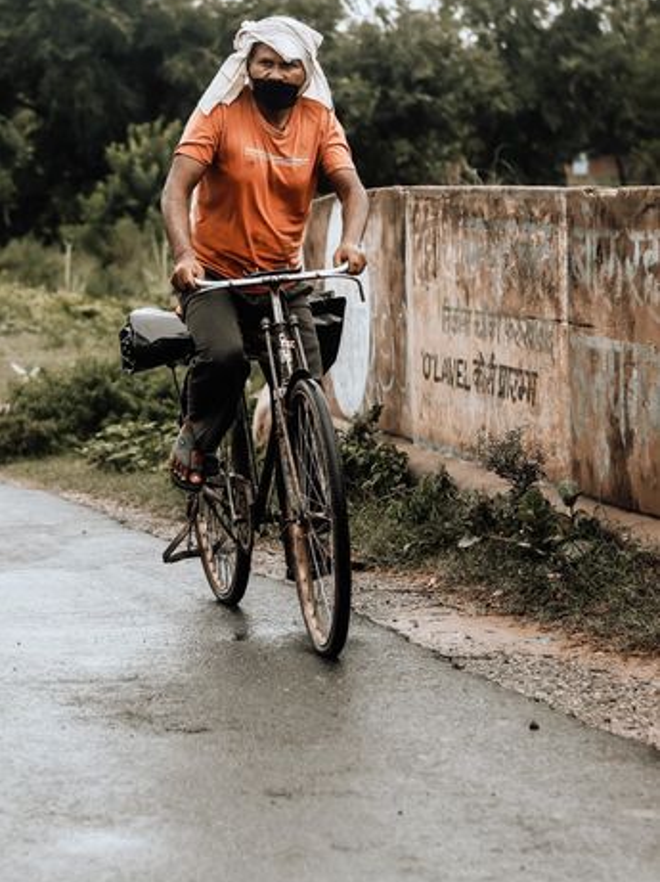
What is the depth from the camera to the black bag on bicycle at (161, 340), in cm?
773.0
